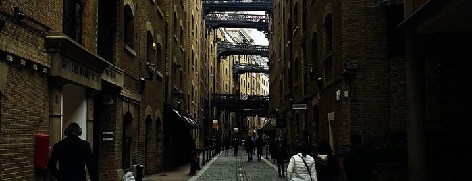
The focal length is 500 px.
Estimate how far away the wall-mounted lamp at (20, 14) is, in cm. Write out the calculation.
Endpoints: (13, 8), (24, 18)
Actual size ≈ 21.8 cm
Size in pixels = √((24 − 13)² + (18 − 8)²) = 15 px
Depth = focal length × actual size ÷ size in pixels = 500 × 21.8 ÷ 15 = 726.7 cm
